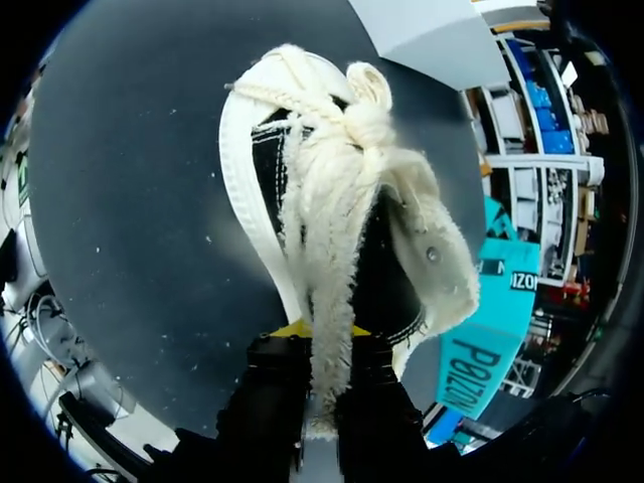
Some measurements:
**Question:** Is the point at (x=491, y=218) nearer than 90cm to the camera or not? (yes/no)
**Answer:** no

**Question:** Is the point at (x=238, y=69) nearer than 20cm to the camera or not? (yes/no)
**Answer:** yes

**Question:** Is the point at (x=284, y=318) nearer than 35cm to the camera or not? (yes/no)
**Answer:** yes

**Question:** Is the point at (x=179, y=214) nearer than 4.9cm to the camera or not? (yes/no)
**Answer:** no

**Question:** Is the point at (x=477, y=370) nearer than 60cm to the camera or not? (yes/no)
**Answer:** yes

